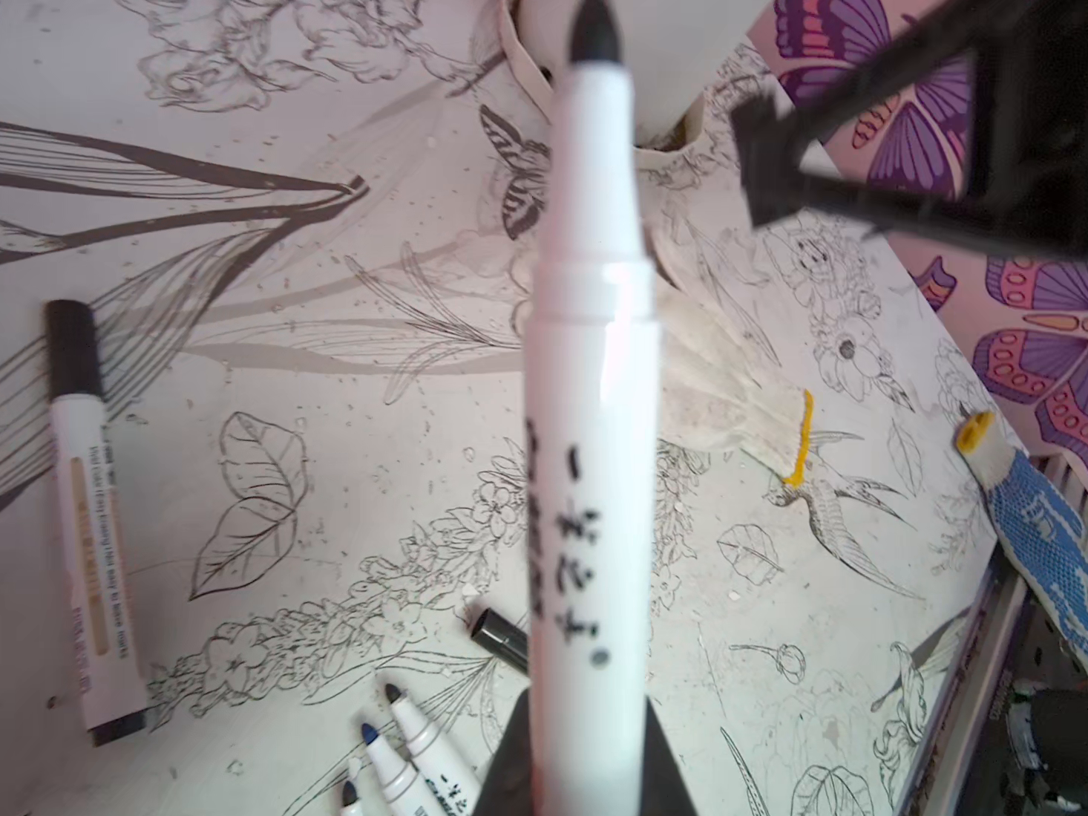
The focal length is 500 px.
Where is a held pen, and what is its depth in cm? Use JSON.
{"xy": [590, 431], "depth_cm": 4.6}
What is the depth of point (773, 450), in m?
0.317
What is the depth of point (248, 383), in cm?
20.1
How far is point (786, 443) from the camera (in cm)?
32.3
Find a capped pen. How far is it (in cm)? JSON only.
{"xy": [91, 524], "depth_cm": 15.7}
